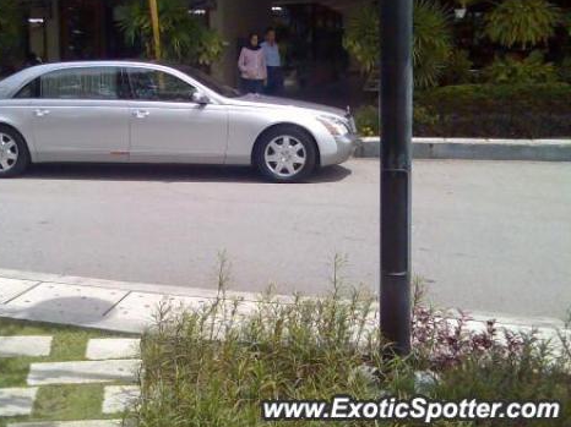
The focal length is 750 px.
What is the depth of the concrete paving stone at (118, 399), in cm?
356.8
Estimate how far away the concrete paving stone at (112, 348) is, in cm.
416.0
